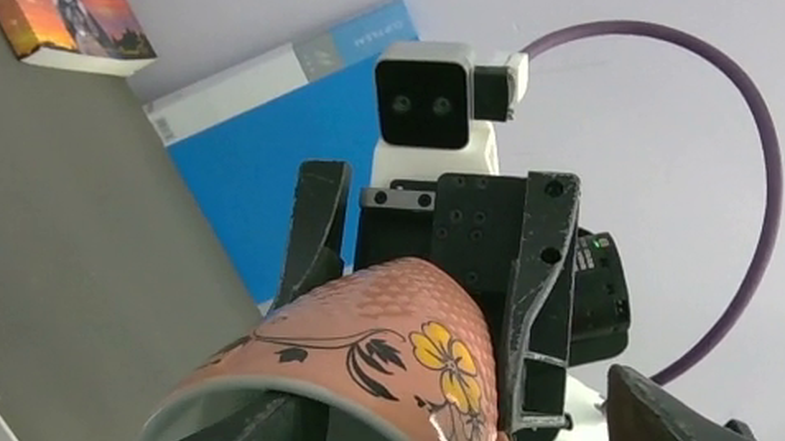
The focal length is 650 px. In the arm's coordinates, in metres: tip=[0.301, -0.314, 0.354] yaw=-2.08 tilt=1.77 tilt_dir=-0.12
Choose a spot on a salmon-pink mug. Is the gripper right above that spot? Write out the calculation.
Salmon-pink mug: pixel (387, 344)
Going straight down, the gripper lands at: (451, 385)
Error right in the picture ~ -0.015 m
Error up in the picture ~ 0.001 m
Picture right, in the arm's axes = (cos(yaw), sin(yaw)) = (cos(-2.08), sin(-2.08)) = (-0.487, -0.873)
Picture up, in the arm's axes = (-sin(yaw), cos(yaw)) = (0.873, -0.487)
Move = error right * picture right + error up * picture up = -0.015 * (-0.487, -0.873) + 0.001 * (0.873, -0.487) = (0.008, 0.013) m
Target = tip + move = (0.301, -0.314) + (0.008, 0.013) = (0.309, -0.301) m
Distance to move = sqrt(0.008**2 + 0.013**2) = 0.015 m
Lined up (within 0.02 m)? 0.015 < 0.02, so yes
